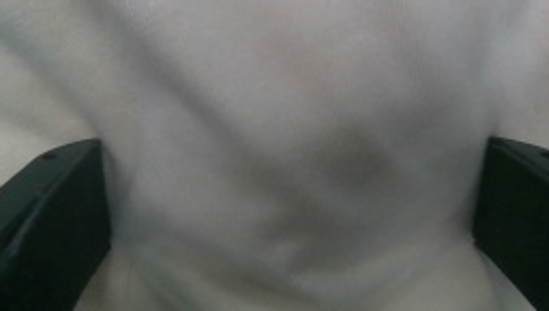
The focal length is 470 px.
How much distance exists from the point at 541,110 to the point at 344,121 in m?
0.042

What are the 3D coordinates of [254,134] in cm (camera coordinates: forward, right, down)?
(7.0, -0.3, -0.3)

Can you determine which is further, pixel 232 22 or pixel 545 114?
pixel 545 114

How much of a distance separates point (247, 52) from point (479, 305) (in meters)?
0.059

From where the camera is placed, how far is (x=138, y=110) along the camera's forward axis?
0.233 ft

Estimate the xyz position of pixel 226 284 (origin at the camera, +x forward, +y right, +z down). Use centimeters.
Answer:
(8.1, -0.9, 2.2)

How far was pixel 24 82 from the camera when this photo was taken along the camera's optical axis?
76 mm

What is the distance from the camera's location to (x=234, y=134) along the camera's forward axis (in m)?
0.071

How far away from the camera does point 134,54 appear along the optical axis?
0.068 metres

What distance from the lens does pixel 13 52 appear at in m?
0.076

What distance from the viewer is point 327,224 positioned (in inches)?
3.03

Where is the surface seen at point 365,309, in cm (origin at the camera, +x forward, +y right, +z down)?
(8.4, 1.6, 2.7)

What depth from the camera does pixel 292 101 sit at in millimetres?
69

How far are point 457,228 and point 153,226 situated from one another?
0.052 m

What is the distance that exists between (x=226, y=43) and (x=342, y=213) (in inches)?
1.29

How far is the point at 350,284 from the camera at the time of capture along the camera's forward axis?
81 millimetres

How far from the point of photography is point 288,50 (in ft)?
0.223

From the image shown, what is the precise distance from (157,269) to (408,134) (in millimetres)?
48
